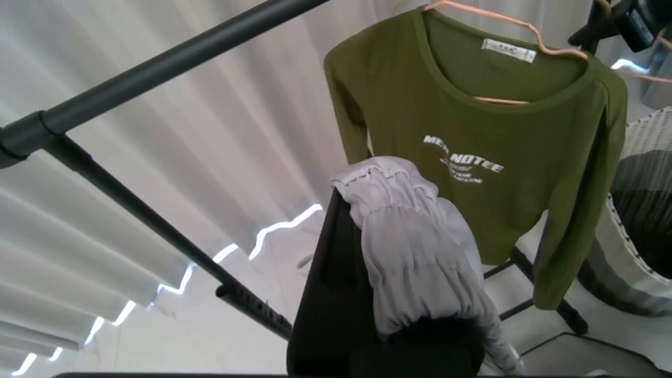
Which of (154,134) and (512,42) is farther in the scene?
(154,134)

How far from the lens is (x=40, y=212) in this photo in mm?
1108

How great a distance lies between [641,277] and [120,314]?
6.176 ft

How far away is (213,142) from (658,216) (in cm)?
146.9

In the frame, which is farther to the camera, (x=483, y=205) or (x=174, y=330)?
(x=174, y=330)

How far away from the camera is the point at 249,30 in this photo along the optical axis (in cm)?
28.8

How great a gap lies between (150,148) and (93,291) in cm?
78.0

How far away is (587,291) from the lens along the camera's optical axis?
1067mm

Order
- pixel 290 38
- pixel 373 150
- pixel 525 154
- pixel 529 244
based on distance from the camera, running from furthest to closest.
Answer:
pixel 529 244 → pixel 290 38 → pixel 373 150 → pixel 525 154

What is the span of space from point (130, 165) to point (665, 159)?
1.622 meters

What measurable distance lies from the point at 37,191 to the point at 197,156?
49.0 cm

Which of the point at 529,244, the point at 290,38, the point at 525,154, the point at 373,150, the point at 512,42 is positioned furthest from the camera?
the point at 529,244

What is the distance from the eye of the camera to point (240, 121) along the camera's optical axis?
45.63 inches

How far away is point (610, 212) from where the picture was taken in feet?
2.493

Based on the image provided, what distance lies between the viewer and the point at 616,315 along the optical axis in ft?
3.312

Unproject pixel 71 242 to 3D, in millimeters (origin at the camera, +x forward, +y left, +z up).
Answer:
(1234, 955, -186)

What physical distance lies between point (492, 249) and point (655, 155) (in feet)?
2.286

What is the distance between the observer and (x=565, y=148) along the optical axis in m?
0.426

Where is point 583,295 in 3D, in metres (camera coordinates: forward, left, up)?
(1.066, -0.786, -0.329)

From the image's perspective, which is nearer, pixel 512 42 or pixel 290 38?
pixel 512 42

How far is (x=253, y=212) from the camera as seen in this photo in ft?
4.919

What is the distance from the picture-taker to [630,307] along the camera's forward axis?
93.8 centimetres

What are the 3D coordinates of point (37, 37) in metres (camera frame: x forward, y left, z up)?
(0.799, 0.699, 0.364)
